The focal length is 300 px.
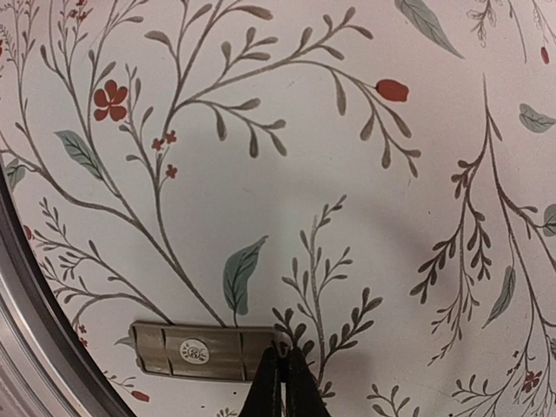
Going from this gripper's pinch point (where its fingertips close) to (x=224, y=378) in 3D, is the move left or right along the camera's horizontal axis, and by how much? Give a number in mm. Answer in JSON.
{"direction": "left", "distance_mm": 22}

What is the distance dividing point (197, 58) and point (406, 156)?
0.075 m

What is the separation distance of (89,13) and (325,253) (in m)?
0.130

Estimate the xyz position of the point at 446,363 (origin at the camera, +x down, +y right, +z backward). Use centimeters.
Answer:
(6.5, 6.9, -9.7)

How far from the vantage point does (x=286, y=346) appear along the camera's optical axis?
97mm

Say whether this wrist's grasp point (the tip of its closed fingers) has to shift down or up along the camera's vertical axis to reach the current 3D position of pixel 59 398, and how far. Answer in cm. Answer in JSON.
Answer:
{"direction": "down", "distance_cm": 5.1}

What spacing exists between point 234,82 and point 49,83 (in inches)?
3.16

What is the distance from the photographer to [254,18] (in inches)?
3.34

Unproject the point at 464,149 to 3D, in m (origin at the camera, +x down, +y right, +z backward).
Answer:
(-0.020, 0.064, -0.088)

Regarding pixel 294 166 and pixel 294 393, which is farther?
pixel 294 166

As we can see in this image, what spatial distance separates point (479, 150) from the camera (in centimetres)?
8.7

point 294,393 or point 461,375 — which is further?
point 461,375

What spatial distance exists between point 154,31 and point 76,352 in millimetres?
142

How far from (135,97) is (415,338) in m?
0.132

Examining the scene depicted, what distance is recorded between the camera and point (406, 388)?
9.8cm

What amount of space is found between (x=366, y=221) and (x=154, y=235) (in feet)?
0.229

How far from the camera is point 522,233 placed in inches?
3.55

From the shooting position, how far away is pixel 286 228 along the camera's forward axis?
3.62 inches

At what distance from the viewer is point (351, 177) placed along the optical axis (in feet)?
0.295

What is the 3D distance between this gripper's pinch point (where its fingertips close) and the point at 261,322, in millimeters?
15

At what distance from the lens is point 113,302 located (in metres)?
0.097

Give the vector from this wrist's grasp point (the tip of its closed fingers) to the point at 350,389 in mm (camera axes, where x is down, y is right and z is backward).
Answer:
(19, 27, -5)

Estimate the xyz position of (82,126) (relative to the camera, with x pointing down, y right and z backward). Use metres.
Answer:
(-0.029, -0.073, -0.090)

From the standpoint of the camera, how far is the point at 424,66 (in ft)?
0.279

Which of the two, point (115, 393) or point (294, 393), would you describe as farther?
point (115, 393)
